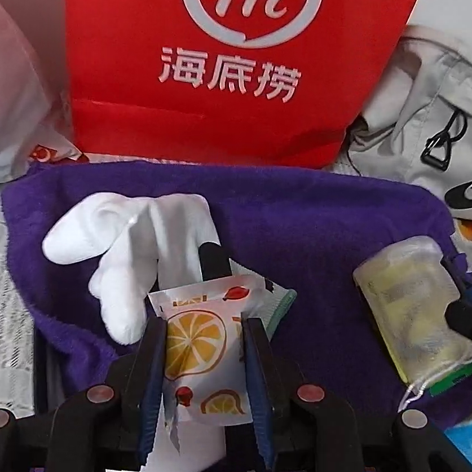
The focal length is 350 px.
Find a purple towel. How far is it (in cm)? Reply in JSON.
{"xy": [298, 226], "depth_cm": 26.6}
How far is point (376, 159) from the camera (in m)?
0.305
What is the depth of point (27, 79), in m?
0.206
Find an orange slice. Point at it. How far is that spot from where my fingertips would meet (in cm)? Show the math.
Where the fingertips would meet: pixel (202, 330), depth ≈ 13.1 cm
Orange slice: pixel (195, 338), depth ≈ 11.5 cm
Forward = object depth - fingertip depth = 11.5 - 13.1 = -1.6 cm
Right of the fingertips ≈ -0.2 cm
Down from the fingertips ≈ -0.2 cm
Total distance = sqrt(forward^2 + right^2 + down^2) = sqrt((-1.6)^2 + (-0.2)^2 + (-0.2)^2) = 1.6 cm
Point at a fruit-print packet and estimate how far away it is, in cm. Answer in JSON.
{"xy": [204, 389], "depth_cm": 10.9}
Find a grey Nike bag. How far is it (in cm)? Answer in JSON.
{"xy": [439, 127], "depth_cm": 25.6}
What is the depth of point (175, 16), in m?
0.179
